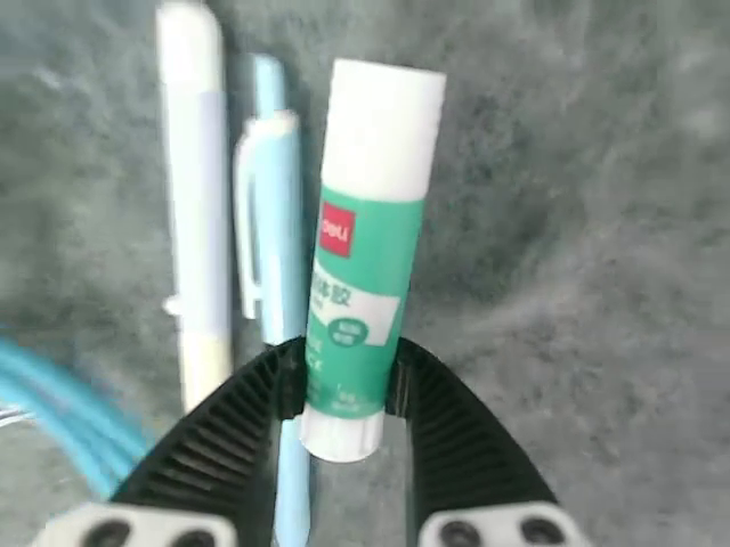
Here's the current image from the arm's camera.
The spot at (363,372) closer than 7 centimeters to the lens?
no

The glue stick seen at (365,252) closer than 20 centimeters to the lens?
yes

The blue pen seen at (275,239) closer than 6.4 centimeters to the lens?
no

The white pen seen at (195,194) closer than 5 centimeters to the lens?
no

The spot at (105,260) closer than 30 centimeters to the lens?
yes

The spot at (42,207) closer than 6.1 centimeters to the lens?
no

